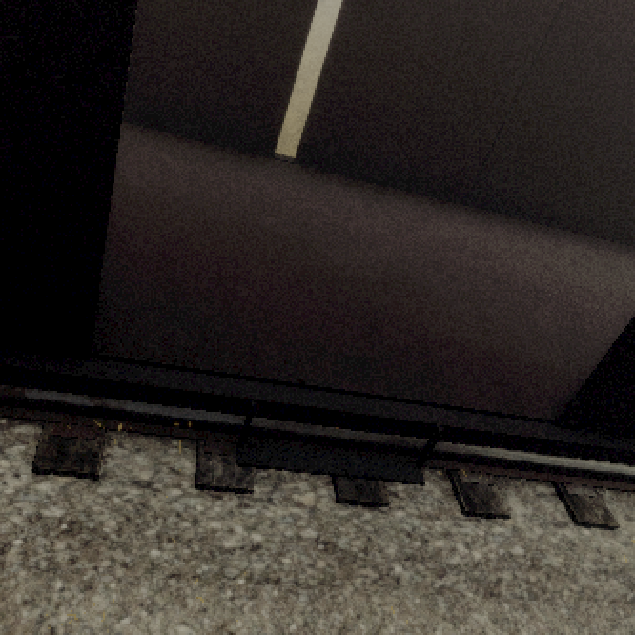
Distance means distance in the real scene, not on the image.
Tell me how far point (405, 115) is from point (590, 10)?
1846mm

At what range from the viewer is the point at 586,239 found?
22.9ft

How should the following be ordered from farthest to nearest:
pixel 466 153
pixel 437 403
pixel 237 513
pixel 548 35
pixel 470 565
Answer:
pixel 466 153
pixel 548 35
pixel 470 565
pixel 237 513
pixel 437 403

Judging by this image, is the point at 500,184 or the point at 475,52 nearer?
the point at 475,52

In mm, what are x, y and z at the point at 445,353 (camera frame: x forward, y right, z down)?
(4078, 844, 242)

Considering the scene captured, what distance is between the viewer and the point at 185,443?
4423 millimetres

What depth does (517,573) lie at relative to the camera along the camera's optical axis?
14.9 ft

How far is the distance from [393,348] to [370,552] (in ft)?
4.80

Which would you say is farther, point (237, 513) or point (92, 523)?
point (237, 513)

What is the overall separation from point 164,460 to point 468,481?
241 cm

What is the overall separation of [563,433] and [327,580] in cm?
179

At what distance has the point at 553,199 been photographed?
6745mm

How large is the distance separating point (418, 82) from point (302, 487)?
3872 mm

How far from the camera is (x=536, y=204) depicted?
6.75 meters

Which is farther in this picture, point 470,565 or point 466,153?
point 466,153

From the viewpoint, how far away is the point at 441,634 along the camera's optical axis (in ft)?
13.2

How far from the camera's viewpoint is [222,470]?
4.26 meters

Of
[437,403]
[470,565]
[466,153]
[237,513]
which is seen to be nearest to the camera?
[437,403]

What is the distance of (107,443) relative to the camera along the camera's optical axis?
4.20 m

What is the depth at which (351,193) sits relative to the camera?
5.90 meters

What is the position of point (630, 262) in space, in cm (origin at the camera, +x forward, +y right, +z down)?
(679, 342, -60)

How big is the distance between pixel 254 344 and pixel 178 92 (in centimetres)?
314

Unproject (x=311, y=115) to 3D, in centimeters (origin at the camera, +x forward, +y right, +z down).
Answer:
(585, -6, -193)
